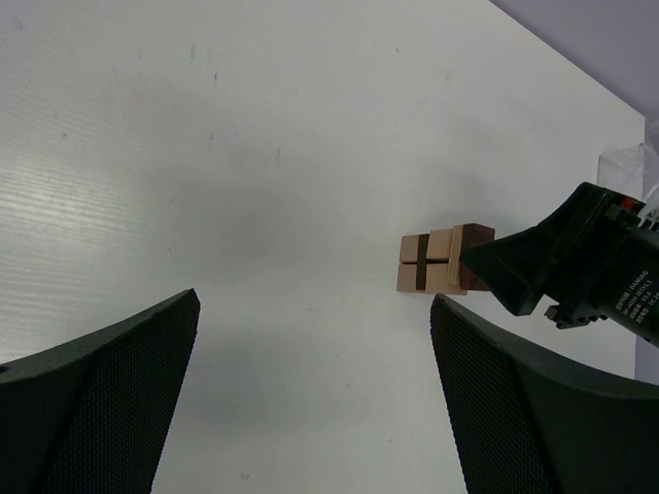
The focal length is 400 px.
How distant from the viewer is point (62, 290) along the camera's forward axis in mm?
298

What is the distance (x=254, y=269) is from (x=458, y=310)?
0.271 metres

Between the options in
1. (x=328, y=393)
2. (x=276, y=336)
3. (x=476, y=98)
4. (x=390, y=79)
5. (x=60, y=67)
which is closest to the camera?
(x=60, y=67)

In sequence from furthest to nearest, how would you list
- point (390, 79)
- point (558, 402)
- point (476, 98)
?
point (476, 98) > point (390, 79) > point (558, 402)

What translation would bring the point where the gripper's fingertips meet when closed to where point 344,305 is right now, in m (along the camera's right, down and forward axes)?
(0.023, 0.040, 0.269)

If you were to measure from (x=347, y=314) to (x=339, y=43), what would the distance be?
0.288 metres

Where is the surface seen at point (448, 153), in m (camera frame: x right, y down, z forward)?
(0.151, -0.120, 0.503)

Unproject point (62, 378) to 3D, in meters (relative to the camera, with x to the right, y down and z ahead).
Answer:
(-0.049, 0.024, 0.074)

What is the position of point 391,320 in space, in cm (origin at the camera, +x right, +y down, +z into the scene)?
(7.1, 7.9, 44.8)

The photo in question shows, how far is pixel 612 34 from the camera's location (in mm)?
590

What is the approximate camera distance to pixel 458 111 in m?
0.514

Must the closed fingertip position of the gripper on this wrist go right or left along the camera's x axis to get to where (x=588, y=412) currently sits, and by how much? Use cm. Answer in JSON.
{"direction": "right", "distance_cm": 4.4}

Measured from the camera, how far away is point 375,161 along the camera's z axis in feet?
1.462

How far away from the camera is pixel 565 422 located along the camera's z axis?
0.063 metres

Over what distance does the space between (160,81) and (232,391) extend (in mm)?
275

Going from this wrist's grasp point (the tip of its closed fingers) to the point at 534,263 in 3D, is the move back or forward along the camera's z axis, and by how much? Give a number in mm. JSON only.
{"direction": "forward", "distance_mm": 142}

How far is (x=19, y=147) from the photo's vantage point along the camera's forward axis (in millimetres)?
288

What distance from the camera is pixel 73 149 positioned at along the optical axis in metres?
0.305

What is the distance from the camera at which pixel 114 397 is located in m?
0.092

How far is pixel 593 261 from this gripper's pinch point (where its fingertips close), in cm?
21.1

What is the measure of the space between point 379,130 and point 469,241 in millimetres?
165

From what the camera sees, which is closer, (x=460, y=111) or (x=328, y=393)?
(x=328, y=393)

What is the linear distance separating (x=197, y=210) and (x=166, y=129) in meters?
0.072

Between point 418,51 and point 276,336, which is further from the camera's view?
point 418,51

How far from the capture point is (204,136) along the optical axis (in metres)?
0.354

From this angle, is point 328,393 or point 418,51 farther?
point 418,51

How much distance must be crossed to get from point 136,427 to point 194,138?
29.3 cm
